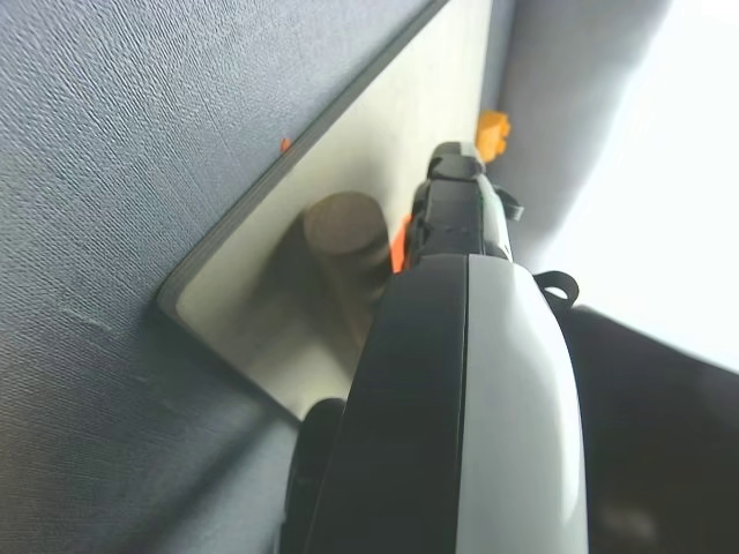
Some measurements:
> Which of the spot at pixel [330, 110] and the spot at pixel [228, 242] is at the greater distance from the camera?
The spot at pixel [330, 110] is farther.
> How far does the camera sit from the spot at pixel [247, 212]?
The camera is 114 millimeters from the spot at pixel [247, 212].
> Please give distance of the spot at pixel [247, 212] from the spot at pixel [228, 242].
Best guess: 11 millimeters.
